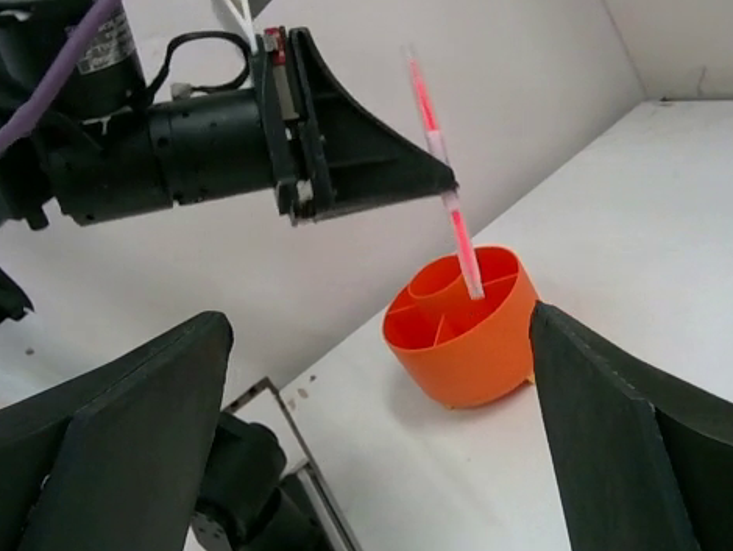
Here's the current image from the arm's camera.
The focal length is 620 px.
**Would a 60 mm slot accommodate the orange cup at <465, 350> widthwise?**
no

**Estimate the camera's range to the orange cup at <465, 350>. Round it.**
0.52 m

